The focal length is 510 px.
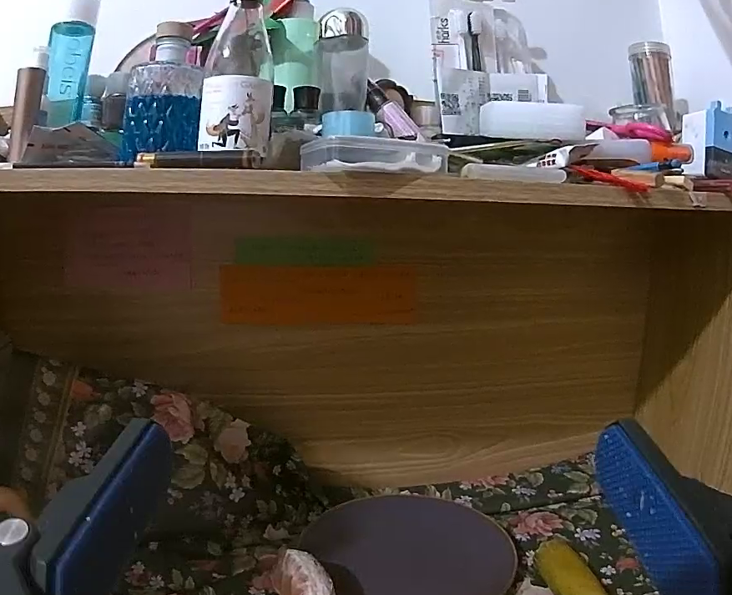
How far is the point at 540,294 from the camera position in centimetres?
56.1

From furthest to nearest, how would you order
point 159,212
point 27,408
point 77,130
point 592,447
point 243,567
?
point 592,447
point 159,212
point 243,567
point 27,408
point 77,130

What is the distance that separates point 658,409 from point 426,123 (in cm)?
44.1

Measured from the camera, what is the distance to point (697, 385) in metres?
0.488

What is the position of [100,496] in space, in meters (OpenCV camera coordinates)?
(-0.046, 0.034, 0.075)

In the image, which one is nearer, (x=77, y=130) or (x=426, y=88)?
(x=77, y=130)

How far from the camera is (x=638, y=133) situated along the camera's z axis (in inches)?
15.38

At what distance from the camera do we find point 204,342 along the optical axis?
1.679ft

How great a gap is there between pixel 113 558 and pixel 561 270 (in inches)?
22.13

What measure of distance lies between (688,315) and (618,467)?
0.521m

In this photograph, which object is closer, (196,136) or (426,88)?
(196,136)

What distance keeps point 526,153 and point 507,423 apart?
0.348 m

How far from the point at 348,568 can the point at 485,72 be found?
484 millimetres

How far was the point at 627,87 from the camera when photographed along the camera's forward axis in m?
0.556

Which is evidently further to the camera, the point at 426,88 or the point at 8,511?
the point at 426,88

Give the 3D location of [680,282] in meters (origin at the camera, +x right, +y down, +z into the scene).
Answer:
(0.365, -0.014, 0.519)

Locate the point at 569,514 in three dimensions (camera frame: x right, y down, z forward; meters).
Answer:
(0.214, 0.233, 0.484)

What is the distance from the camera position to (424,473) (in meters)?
0.570

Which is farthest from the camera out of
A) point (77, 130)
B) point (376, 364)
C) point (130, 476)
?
point (376, 364)

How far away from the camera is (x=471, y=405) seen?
0.568 m

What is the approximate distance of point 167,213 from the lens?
486mm

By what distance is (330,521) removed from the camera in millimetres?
459

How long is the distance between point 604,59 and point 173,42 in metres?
0.507
